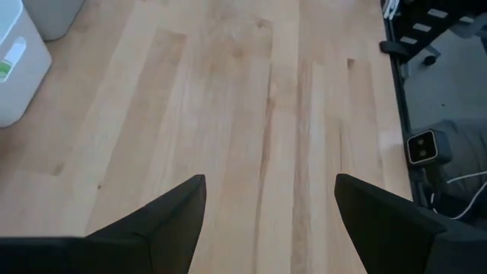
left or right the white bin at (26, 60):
Left
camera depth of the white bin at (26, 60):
28.0 cm
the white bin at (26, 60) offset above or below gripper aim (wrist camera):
Up 4.5 cm
